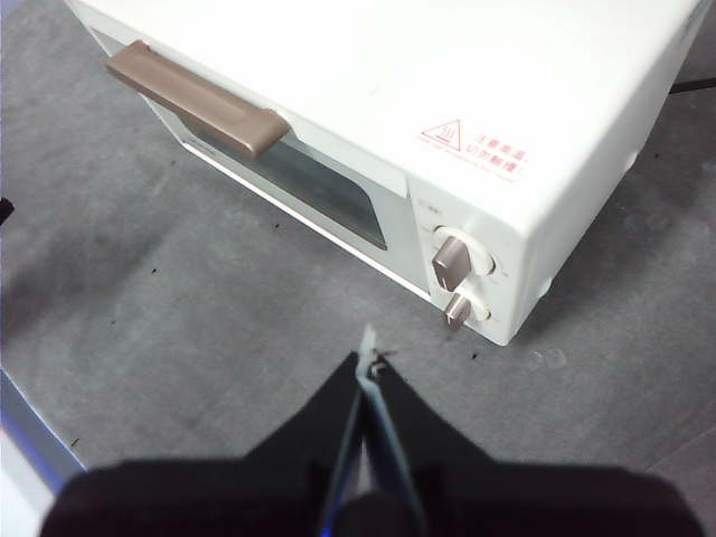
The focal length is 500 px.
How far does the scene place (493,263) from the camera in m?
0.255

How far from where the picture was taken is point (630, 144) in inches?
12.49

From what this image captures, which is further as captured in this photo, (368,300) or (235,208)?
(235,208)

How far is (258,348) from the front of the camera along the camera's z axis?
425 mm

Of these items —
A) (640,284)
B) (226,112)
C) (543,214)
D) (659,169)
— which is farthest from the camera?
(659,169)

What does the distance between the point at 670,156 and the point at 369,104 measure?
0.313 meters

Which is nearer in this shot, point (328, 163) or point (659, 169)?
point (328, 163)

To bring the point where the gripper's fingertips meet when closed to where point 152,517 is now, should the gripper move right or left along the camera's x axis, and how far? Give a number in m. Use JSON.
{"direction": "left", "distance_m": 0.022}

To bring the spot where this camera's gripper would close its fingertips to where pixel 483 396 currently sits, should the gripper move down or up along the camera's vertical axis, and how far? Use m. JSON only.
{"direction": "down", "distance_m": 0.071}

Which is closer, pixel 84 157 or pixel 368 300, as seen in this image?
pixel 368 300

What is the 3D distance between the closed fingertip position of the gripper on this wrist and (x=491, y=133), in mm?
144

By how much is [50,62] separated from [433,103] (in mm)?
607

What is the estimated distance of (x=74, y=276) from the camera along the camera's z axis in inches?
19.26

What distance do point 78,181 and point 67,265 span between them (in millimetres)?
101

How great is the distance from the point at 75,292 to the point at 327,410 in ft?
1.543

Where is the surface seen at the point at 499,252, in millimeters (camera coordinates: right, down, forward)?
(63, -7, 239)

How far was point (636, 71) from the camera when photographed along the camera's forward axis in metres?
0.234

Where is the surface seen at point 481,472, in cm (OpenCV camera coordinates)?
(1.3, 2.3, 5.7)

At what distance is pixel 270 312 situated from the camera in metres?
0.437

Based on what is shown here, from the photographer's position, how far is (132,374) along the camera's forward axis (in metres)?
0.436

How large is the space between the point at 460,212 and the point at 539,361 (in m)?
0.196

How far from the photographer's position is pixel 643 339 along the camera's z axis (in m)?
0.373

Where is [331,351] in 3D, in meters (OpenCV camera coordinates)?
(-0.029, 0.070, 0.413)

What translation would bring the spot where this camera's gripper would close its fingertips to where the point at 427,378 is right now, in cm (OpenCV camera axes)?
(4.7, 6.1, 25.7)

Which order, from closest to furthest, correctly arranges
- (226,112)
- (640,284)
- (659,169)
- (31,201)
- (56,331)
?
1. (226,112)
2. (640,284)
3. (659,169)
4. (56,331)
5. (31,201)

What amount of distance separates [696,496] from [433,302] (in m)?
0.212

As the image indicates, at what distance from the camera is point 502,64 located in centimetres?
24.7
